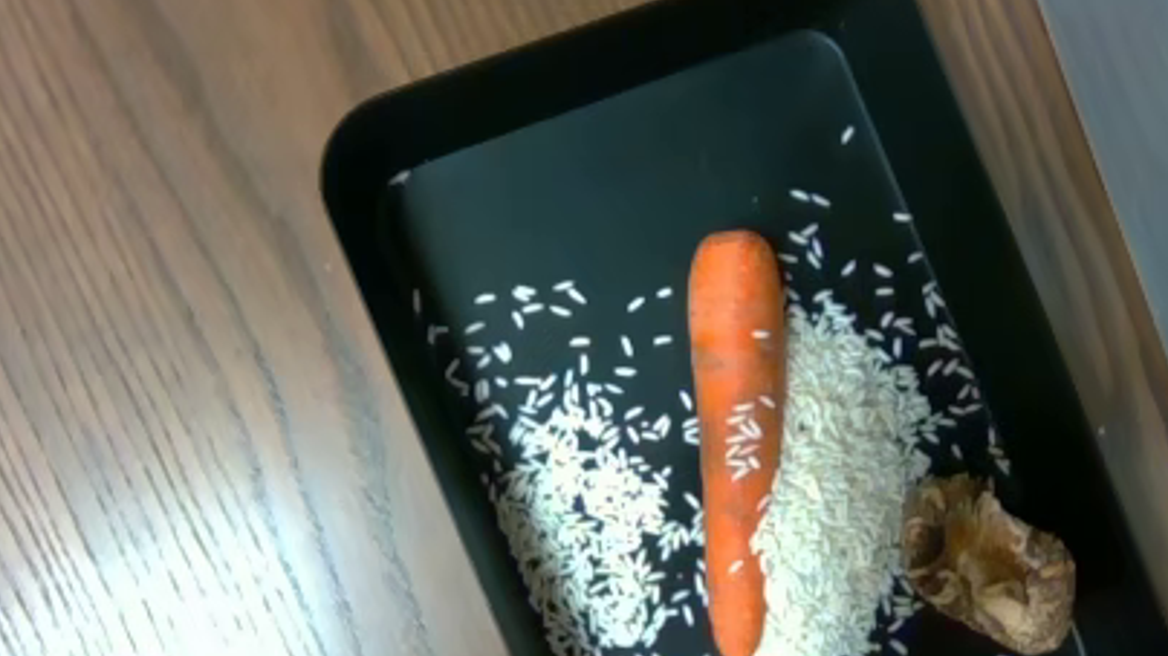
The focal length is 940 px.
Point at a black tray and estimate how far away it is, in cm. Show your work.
Position in the image: (544, 169)
Endpoints: (474, 562), (1048, 330)
Apparent span = √((1048 - 474)² + (562 - 330)²) = 619 px
Physical span ≈ 19.7 cm
Distance from the camera = focal length · physical span / apparent span = 940 · 19.7 / 619 = 29.9 cm
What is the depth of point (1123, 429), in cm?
33.2
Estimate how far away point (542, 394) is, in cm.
30.5
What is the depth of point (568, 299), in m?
0.307
